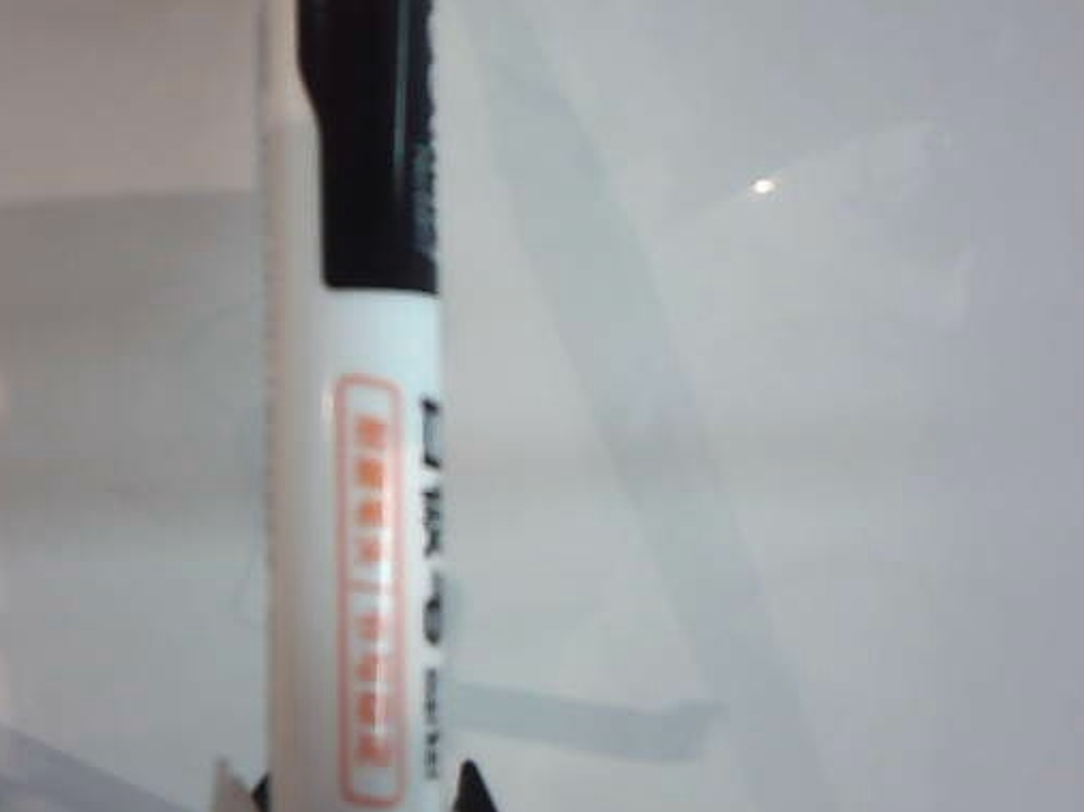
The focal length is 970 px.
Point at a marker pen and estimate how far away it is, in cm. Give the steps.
Location: (360, 536)
Edge pixels: (271, 410), (440, 404)
Span in pixels = sqrt((440 - 271)^2 + (410 - 404)^2) = 169 px
Actual span: about 1.4 cm
Distance from the camera = focal length * actual span / span in pixels = 970 * 1.4 / 169 = 8.0 cm
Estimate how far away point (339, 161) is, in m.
0.079
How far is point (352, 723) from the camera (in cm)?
7.8
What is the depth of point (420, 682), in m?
0.080
